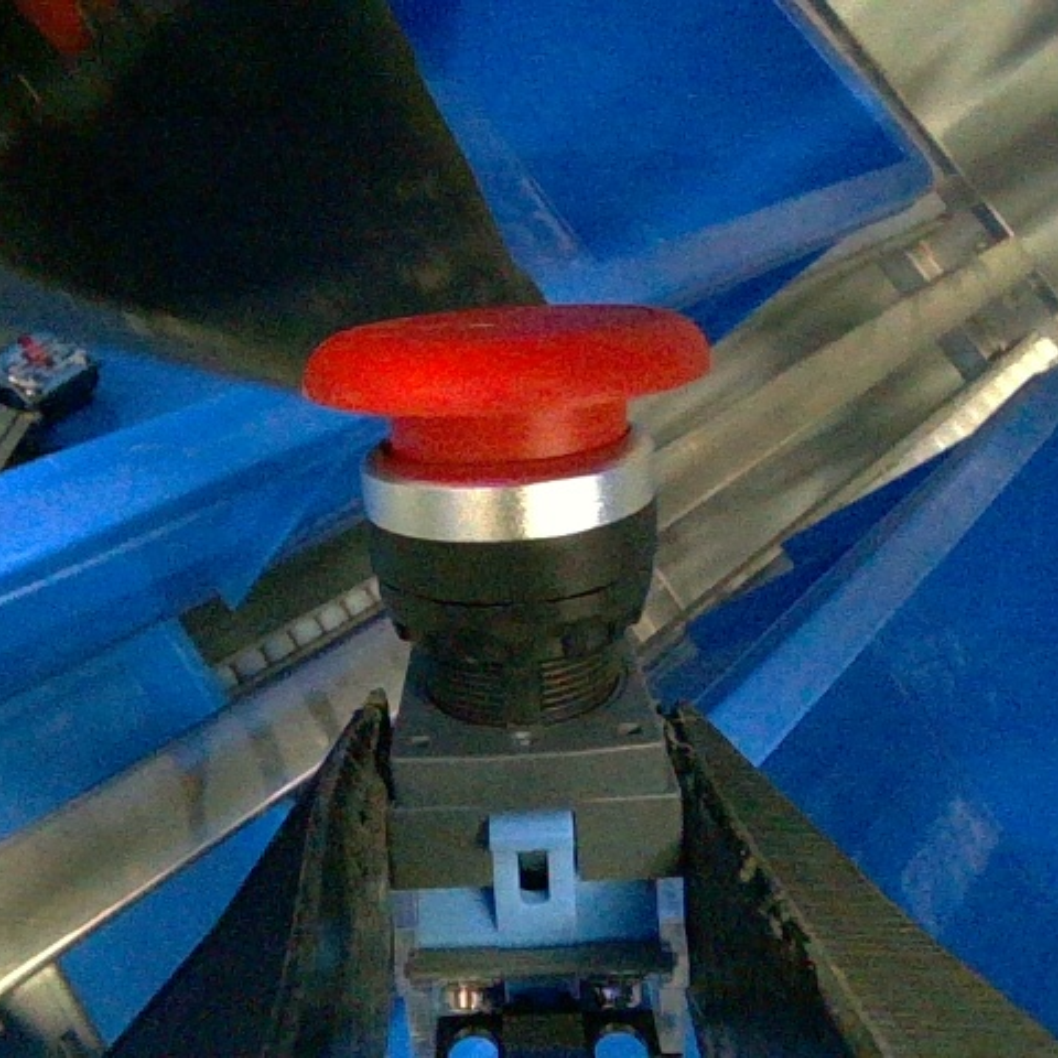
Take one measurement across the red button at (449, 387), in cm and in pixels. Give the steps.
Actual size ≈ 3.6 cm
Edges: (309, 395), (699, 375)
Size in pixels = sqrt((699 - 309)^2 + (395 - 375)^2) = 391 px
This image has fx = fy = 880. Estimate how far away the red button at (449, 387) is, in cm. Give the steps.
Distance from the camera = focal length * actual size / size in pixels = 880 * 3.6 / 391 = 8.1 cm
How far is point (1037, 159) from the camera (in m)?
0.782
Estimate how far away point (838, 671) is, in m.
0.232
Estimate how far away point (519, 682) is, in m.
0.086
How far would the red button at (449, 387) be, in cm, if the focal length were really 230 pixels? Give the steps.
Distance from the camera = focal length * actual size / size in pixels = 230 * 3.6 / 391 = 2.1 cm
